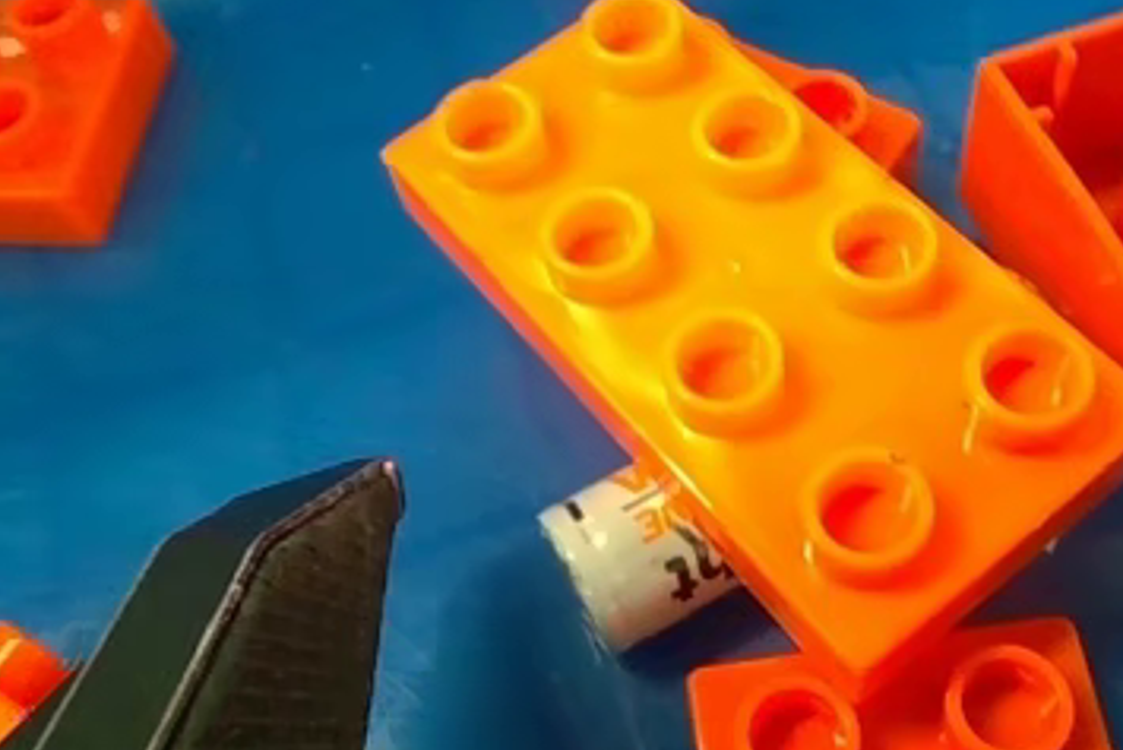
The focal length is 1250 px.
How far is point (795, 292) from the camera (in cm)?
10.1
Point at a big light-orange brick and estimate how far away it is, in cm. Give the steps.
Location: (773, 314)
Endpoints: (616, 436), (897, 181)
Apparent span = sqrt((897 - 616)^2 + (436 - 181)^2) = 379 px
Actual span ≈ 3.3 cm
Distance from the camera = focal length * actual span / apparent span = 1250 * 3.3 / 379 = 10.9 cm
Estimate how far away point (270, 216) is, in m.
0.139
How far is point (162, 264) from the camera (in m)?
0.137
